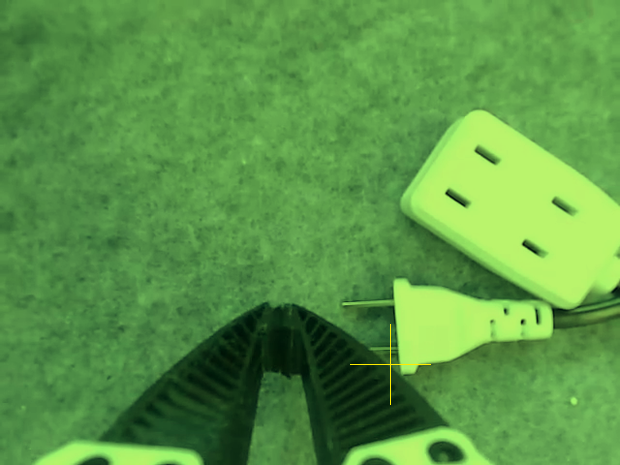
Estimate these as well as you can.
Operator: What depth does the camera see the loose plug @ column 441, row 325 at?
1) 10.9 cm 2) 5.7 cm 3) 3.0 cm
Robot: 1
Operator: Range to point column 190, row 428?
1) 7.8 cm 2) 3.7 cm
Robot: 1
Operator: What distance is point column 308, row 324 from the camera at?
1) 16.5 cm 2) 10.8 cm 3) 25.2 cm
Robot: 2
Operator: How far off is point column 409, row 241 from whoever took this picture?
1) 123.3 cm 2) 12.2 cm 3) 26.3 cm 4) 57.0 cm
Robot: 2
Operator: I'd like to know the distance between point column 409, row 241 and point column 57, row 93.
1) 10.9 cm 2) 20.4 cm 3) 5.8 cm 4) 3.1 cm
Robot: 1
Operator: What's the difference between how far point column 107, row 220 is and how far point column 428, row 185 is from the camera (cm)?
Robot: 2.2 cm
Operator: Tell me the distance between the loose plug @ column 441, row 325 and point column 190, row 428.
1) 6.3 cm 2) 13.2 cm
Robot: 1
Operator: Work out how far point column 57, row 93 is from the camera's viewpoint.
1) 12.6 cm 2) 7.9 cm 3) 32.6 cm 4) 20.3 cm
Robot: 1
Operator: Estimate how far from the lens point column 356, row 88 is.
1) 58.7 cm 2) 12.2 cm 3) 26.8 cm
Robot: 2
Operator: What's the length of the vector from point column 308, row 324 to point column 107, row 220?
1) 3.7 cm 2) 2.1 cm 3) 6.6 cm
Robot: 3
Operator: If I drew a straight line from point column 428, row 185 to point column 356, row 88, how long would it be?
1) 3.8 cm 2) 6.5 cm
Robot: 1
